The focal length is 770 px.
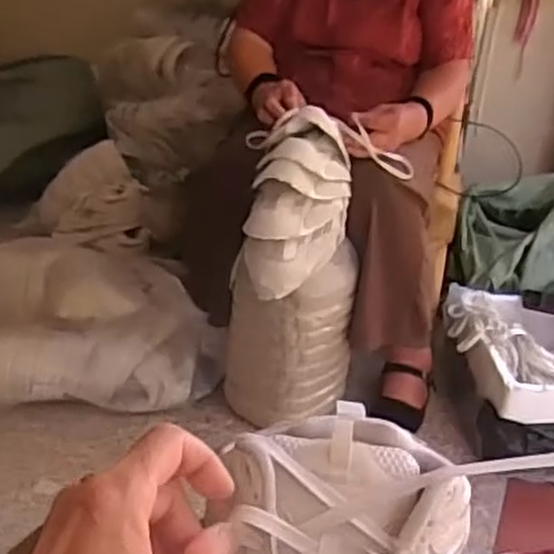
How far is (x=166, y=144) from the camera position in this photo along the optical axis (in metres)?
1.800

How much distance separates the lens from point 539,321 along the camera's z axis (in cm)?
147.7

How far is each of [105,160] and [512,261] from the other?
955 mm

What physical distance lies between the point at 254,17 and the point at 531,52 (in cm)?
85.7

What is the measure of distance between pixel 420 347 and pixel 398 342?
60 mm

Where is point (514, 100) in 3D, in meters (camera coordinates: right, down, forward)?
(0.609, -0.455, 1.962)

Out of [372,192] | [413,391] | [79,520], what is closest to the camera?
[79,520]

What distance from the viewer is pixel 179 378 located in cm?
131.3

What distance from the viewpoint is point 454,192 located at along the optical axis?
5.053 ft

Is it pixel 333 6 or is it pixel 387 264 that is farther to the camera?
pixel 333 6

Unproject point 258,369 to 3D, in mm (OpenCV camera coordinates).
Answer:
(-30, 150, 1248)

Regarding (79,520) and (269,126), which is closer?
(79,520)

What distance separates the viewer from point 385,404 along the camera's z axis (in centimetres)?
136.3

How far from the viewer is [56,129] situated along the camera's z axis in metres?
1.928

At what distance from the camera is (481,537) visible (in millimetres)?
1104

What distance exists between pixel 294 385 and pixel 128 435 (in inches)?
12.19

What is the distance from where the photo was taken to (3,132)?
6.270 ft

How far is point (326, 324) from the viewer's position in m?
1.199

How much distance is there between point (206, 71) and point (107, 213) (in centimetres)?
39.9

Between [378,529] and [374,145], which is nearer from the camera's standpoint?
[378,529]

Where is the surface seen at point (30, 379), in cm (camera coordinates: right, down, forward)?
(-38.9, 16.2, 122.5)

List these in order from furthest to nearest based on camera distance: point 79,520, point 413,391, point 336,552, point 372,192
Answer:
point 413,391 > point 372,192 > point 336,552 > point 79,520

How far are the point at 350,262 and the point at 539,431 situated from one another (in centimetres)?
38.9
